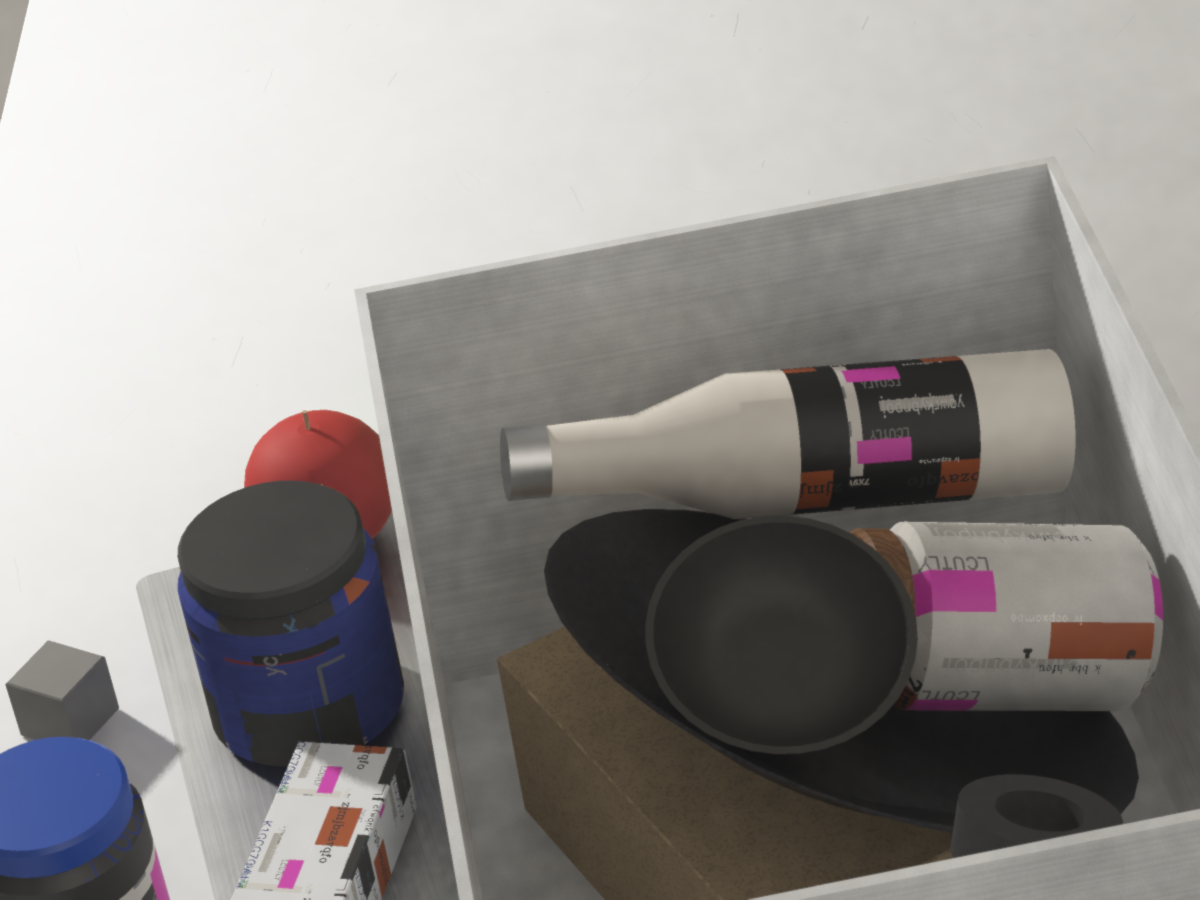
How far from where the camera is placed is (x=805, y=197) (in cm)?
180.1

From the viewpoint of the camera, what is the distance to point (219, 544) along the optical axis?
4.760 ft

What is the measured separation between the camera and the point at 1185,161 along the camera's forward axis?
1783mm

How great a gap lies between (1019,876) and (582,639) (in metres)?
0.208

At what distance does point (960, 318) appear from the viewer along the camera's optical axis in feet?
4.709

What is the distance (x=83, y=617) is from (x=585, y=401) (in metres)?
0.305

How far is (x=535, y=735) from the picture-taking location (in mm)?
1380

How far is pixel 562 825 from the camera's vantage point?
1397 mm

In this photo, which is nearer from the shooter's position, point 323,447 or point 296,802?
point 296,802

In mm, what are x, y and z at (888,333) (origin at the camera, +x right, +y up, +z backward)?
(125, 50, -1434)

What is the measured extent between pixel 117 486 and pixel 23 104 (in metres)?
0.403

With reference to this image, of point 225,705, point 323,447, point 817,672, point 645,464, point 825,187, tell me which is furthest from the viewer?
point 825,187

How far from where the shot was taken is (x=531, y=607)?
4.896 feet

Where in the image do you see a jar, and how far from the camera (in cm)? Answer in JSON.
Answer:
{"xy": [288, 621], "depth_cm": 142.9}

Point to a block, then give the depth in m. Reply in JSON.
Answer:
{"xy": [62, 693], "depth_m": 1.492}

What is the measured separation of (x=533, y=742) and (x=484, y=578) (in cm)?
11.5

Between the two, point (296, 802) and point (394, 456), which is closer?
point (394, 456)

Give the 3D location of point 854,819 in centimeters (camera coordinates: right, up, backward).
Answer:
(9.8, -14.3, -128.1)

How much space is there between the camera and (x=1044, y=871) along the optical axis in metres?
1.079
